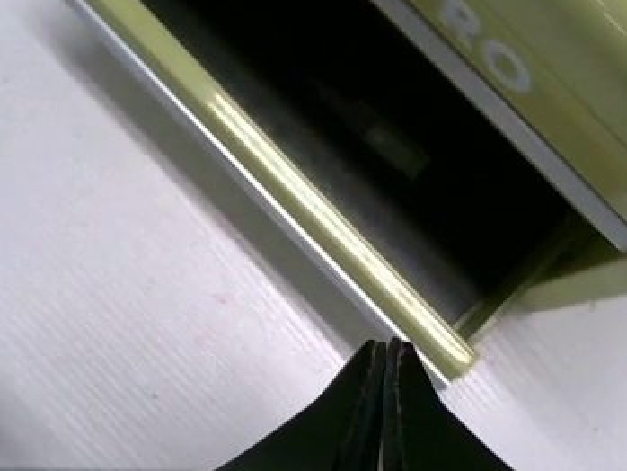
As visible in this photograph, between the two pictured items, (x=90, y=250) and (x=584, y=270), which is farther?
(x=90, y=250)

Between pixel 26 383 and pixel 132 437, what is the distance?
52 millimetres

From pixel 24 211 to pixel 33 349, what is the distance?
0.06 metres

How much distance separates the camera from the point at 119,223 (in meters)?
0.34

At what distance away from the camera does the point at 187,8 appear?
33.2 centimetres

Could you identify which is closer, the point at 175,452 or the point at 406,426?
the point at 406,426

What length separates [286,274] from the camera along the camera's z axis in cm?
33.9

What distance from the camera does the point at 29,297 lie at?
0.34 metres

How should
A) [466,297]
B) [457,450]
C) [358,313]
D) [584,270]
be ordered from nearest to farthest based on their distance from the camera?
[457,450] → [584,270] → [466,297] → [358,313]

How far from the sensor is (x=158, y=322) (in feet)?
1.10

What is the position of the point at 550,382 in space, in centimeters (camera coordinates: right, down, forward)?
(11.6, 7.2, 33.1)

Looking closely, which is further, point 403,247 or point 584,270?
point 403,247

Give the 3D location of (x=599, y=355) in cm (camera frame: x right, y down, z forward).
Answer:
(14.2, 5.9, 33.3)

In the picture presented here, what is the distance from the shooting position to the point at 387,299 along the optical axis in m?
0.26

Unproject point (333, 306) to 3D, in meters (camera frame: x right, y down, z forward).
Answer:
(0.010, 0.034, 0.336)

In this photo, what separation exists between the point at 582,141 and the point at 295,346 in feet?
0.61

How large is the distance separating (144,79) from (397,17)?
105 mm

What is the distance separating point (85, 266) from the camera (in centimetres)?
33.9

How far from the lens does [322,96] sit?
1.062 ft

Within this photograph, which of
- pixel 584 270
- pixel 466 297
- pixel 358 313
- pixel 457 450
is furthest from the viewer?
pixel 358 313

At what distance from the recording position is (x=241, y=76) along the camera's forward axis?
327mm

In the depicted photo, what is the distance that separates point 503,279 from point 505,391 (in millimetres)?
59

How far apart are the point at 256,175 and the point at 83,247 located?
0.11 meters
